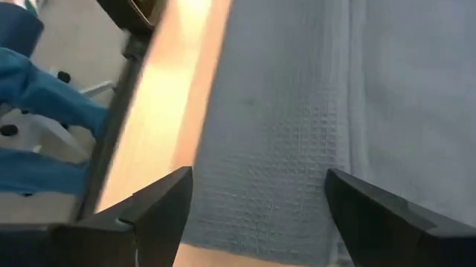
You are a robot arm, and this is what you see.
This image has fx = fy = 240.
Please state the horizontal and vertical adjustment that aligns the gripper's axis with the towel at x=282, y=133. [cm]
The in-plane displacement between the gripper axis and the towel at x=282, y=133 amounts to 1.1 cm right and 1.4 cm up.
